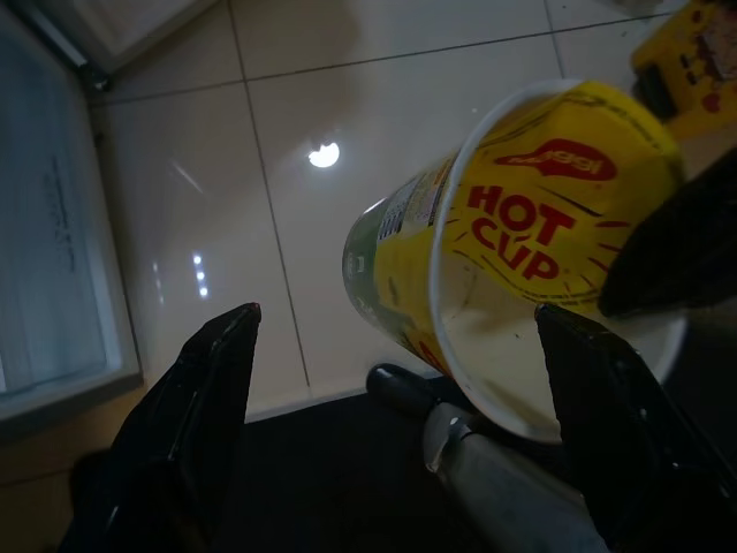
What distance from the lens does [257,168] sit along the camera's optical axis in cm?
73.9

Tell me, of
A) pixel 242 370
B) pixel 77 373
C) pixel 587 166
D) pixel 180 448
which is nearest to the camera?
pixel 180 448

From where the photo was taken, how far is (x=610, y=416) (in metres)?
0.077

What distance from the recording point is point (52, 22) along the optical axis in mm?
527

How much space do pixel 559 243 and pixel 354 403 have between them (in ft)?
2.057

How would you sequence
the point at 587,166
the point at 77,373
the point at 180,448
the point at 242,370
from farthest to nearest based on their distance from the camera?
1. the point at 77,373
2. the point at 587,166
3. the point at 242,370
4. the point at 180,448

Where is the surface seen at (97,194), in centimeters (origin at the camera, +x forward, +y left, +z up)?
(62.5, 36.2, 10.9)

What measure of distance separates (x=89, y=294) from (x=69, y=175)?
155 millimetres

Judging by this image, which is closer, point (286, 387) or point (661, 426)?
point (661, 426)

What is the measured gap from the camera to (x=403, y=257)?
133 mm

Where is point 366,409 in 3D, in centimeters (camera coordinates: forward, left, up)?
(74.4, -0.2, -21.5)

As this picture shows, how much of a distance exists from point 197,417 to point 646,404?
70 millimetres

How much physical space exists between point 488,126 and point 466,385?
6.5 cm

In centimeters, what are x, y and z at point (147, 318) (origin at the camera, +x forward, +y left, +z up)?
(68.5, 32.2, -6.4)

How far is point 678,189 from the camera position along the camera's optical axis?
0.404ft

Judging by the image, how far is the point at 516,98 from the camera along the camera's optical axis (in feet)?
0.385

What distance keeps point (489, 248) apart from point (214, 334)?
0.129 m

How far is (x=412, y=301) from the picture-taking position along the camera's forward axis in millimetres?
129

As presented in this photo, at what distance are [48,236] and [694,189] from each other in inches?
23.78

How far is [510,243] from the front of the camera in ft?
0.586

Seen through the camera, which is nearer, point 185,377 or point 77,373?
point 185,377

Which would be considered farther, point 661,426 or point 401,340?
point 401,340

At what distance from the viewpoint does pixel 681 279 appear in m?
0.118
